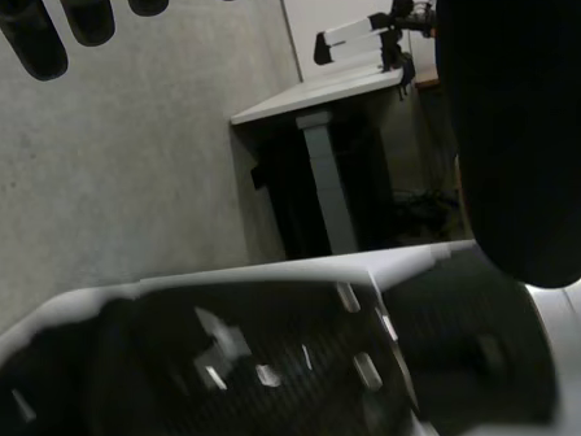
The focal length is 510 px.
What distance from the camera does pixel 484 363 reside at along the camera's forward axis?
0.201m

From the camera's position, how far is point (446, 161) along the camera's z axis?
89.69 inches

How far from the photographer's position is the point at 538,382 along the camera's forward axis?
7.92 inches

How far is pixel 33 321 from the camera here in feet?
2.489
